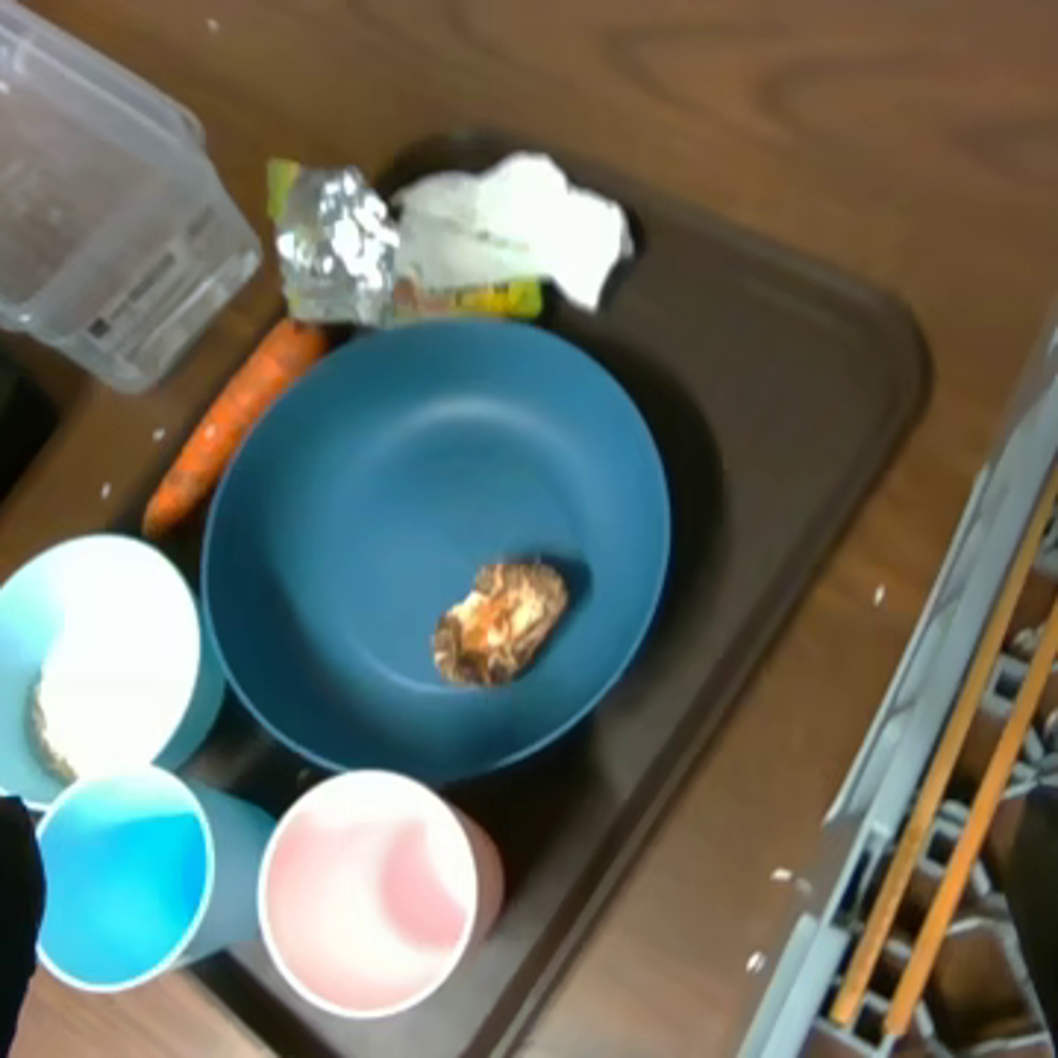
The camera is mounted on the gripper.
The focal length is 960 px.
For my lab report, what is the width of the foil wrapper located at (x=336, y=233) (cm)? Roughly is fine.
Answer:
6 cm, roughly.
Can you tell how far the foil wrapper located at (x=336, y=233) is from the camera (cm)? Roughly is fine.
Answer:
Approximately 48 cm.
How long would a straight line from the small blue cup located at (x=154, y=841) to the bowl located at (x=86, y=621) be (cm)? Roughly is fine.
Answer:
Around 12 cm, point to point.
Measure the straight-line distance from the foil wrapper located at (x=336, y=233) to the brown tray located at (x=759, y=351). Give it in cm. Roughly is fine.
Answer:
Somewhere around 22 cm.
